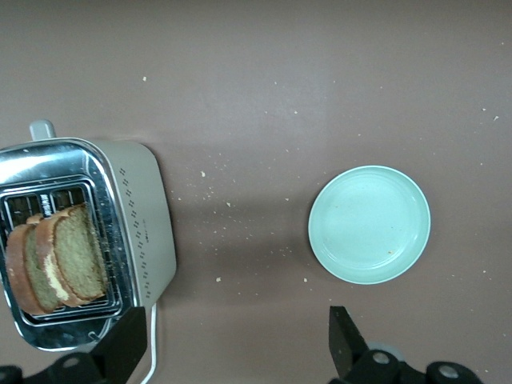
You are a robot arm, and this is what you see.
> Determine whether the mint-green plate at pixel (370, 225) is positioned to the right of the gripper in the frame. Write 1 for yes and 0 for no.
1
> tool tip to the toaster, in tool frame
0.141 meters left / 0.016 meters up / 0.220 meters forward
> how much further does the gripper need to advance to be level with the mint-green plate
0.357 meters
